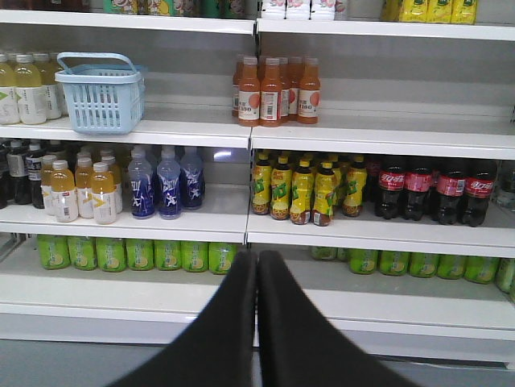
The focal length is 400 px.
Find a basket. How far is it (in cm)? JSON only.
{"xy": [105, 94], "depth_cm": 100.7}
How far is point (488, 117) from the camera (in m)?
1.37
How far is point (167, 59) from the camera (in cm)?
136.3
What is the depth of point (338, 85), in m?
1.37
